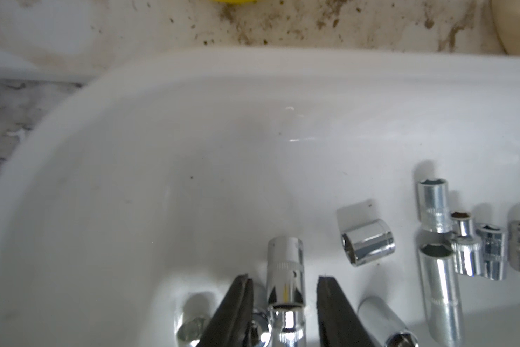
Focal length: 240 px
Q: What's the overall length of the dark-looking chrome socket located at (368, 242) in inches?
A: About 1.0 inches.
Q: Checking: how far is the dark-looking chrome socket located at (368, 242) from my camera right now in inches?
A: About 4.6 inches.
